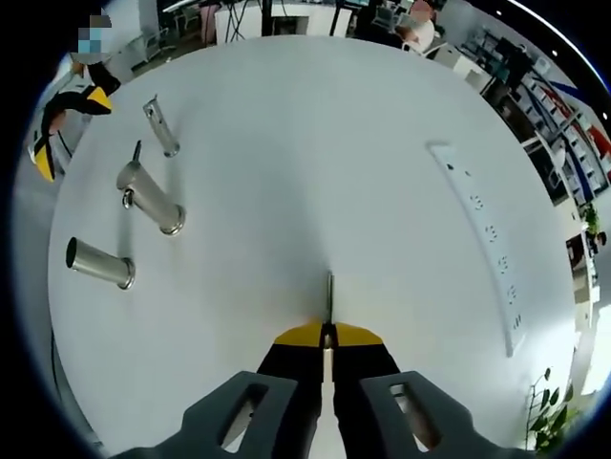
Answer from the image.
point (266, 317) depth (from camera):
122 mm
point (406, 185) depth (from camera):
178 mm
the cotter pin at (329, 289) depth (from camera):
135 mm
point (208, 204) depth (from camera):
142 mm
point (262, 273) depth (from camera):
132 mm
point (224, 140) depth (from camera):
166 mm
